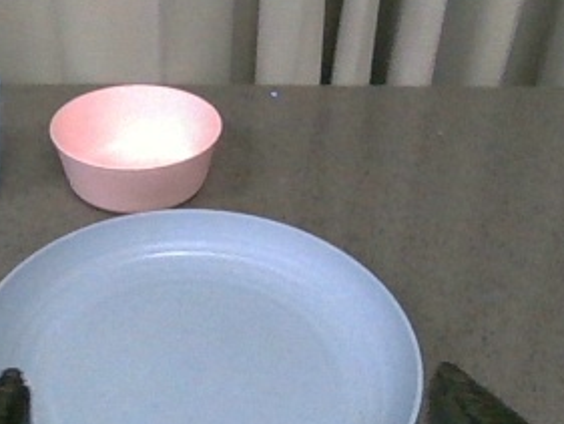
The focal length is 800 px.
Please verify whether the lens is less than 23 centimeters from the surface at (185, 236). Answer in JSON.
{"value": false}
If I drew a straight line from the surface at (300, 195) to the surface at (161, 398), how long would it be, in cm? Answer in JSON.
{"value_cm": 23}
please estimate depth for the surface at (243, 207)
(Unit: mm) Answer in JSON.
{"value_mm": 564}
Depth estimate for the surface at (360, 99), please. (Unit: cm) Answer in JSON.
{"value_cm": 73}
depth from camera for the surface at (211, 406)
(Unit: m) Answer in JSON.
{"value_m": 0.40}
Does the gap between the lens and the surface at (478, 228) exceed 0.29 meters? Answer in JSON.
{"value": true}
